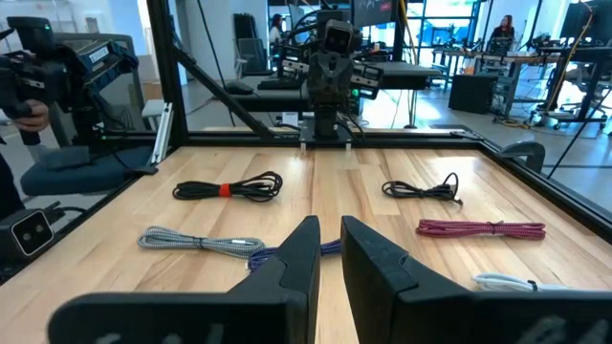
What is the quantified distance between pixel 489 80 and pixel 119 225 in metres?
5.52

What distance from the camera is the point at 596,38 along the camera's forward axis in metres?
3.80

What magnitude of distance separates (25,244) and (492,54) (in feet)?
18.75

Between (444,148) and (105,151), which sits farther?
(105,151)

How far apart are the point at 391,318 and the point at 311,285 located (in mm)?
18

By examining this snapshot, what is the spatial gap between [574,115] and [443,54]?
212.3cm

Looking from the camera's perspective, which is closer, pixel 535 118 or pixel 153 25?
pixel 153 25

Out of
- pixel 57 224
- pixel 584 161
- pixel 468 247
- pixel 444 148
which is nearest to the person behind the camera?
pixel 468 247

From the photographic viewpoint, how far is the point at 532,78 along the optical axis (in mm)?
4893

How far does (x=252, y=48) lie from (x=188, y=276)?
550.8 cm

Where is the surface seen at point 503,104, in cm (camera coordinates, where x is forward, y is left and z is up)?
(478.8, -311.4, 107.7)

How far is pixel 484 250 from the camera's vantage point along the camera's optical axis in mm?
389

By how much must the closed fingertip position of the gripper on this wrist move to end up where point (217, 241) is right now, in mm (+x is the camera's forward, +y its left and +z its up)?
(283, 119, -67)

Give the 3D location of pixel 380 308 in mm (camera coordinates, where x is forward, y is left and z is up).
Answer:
(70, -17, -30)

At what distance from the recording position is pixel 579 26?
3836 mm

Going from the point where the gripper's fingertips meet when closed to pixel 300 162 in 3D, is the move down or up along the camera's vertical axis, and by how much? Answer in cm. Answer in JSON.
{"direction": "up", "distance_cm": 4.2}

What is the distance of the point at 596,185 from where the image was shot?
252.7 centimetres

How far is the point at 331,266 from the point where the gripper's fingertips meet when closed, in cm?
27.2

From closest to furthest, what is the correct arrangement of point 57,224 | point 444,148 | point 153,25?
point 57,224 → point 153,25 → point 444,148

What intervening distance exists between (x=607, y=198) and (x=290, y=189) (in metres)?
2.92

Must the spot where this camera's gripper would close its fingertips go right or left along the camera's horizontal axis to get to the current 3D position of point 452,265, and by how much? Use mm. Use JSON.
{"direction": "right", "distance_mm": 166}

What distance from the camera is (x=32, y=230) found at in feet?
1.23

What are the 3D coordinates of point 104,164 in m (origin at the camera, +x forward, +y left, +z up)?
(1.246, 0.801, 0.037)

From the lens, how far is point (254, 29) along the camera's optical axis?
554.4 centimetres

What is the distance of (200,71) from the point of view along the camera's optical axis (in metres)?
0.70

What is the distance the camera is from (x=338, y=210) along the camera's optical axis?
48.2 cm

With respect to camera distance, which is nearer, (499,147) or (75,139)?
(499,147)
